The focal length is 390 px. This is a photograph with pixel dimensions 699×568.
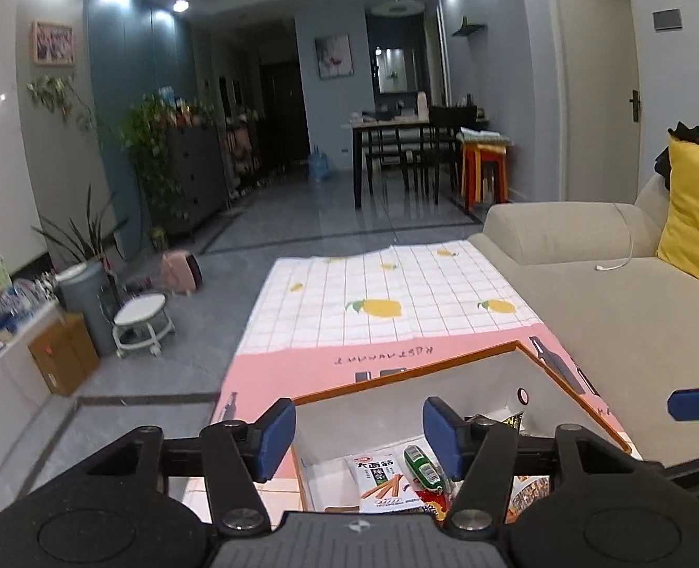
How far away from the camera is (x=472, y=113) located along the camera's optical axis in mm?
2918

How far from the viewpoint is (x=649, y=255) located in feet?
3.089

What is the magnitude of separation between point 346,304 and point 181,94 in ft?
11.842

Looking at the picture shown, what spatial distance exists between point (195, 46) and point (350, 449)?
182.67 inches

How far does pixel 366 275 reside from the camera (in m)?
0.961

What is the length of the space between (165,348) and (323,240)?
1.409 m

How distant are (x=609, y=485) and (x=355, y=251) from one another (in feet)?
7.819

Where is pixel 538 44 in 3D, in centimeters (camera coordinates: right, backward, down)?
(118.7, -194.1, -157.4)

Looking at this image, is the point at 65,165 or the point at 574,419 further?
the point at 65,165

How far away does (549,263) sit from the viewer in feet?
3.169

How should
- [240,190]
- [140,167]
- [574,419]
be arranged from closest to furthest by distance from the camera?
[574,419] < [140,167] < [240,190]

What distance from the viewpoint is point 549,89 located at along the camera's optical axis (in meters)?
2.072

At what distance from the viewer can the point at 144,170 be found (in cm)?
261.1

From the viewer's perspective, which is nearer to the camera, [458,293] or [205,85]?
[458,293]

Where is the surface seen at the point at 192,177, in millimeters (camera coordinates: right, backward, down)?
(-1339, -3070, -928)

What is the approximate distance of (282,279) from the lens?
1.004 meters

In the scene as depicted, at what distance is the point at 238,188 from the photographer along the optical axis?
4.547 meters

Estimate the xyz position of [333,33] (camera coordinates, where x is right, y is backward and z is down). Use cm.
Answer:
(-22.8, -428.1, -324.6)

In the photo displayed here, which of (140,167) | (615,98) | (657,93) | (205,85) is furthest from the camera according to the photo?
(205,85)

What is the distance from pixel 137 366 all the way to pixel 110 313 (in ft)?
0.959

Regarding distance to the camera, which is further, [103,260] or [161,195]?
[161,195]

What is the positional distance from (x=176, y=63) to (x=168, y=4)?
0.692 metres

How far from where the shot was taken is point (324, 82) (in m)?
4.582
